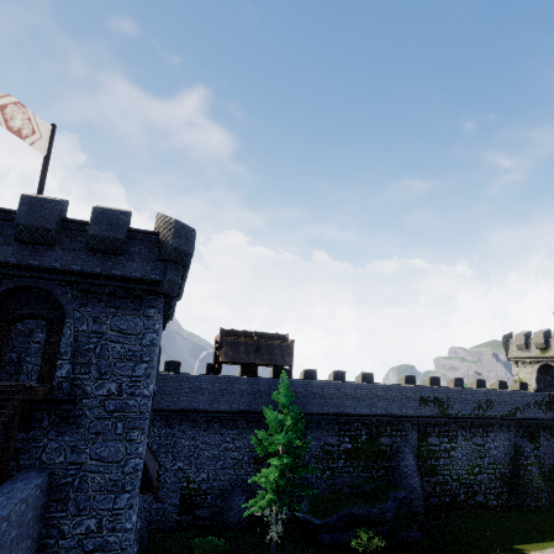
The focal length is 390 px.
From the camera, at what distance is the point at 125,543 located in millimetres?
15165

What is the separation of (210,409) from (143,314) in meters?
15.3

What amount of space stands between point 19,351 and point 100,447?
34.3 ft

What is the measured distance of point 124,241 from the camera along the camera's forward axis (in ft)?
54.6

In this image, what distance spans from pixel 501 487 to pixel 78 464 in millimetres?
37328

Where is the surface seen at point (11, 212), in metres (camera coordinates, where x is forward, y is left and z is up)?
(16.23, 10.36, 2.47)

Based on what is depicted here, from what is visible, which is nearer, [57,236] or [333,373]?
[57,236]

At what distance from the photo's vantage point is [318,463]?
3156 cm

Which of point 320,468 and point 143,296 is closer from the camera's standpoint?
point 143,296

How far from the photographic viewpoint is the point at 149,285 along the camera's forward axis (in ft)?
56.0

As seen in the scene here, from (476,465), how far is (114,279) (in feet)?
118

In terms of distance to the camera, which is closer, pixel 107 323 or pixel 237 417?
pixel 107 323

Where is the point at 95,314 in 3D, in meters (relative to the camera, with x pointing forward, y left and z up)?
(16.61, 7.38, -1.56)

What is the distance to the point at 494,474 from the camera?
117 feet

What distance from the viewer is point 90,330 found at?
1643 centimetres

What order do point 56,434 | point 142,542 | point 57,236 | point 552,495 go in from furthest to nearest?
point 552,495 → point 142,542 → point 57,236 → point 56,434

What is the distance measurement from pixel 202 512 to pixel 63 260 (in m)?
21.9

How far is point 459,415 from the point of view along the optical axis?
35377mm

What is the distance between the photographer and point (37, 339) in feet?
74.6

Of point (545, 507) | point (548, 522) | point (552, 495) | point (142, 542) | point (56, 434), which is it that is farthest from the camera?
point (552, 495)

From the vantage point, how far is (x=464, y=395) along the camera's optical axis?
118ft

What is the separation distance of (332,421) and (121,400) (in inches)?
813

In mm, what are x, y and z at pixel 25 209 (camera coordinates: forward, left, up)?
(15849, 9619, 2558)
